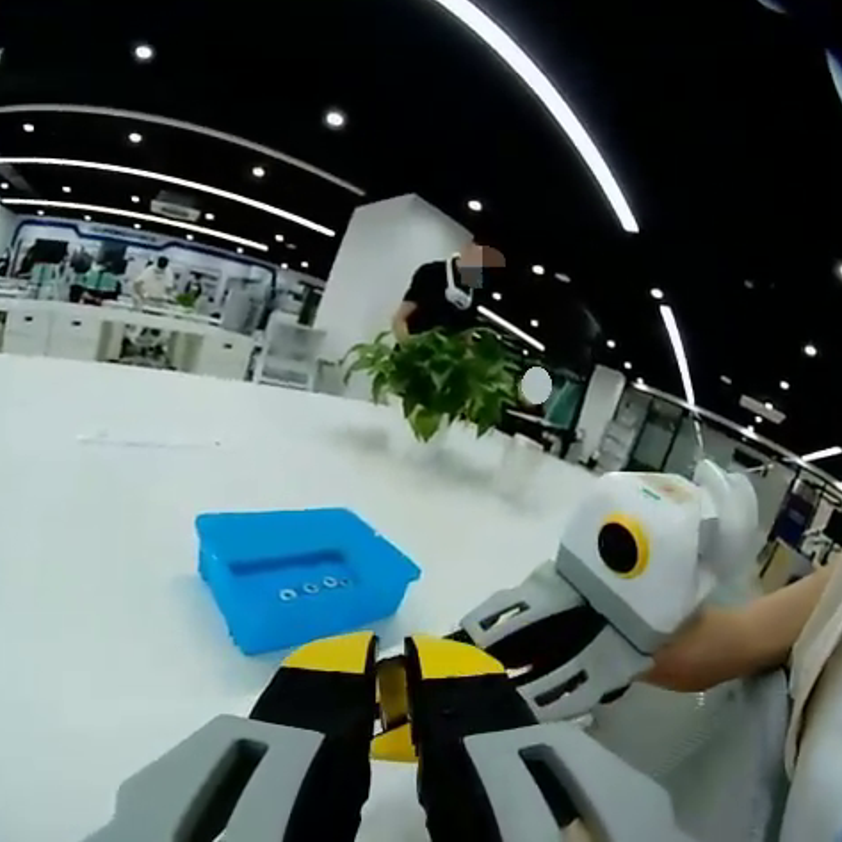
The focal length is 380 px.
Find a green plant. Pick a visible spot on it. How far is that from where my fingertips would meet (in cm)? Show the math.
Where the fingertips would meet: pixel (408, 628), depth: about 11.6 cm
Green plant: pixel (444, 378), depth: about 73.1 cm
Forward = object depth - fingertip depth = 73.1 - 11.6 = 61.5 cm
Right of the fingertips: about 8.8 cm
Down from the fingertips: about -20.5 cm
Straight-line distance = sqrt(forward^2 + right^2 + down^2) = sqrt(61.5^2 + 8.8^2 + (-20.5)^2) = 65.4 cm
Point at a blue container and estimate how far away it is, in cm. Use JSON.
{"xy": [294, 575], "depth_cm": 33.0}
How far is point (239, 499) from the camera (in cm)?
43.5
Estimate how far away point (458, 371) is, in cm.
75.1
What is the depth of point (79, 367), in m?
0.682
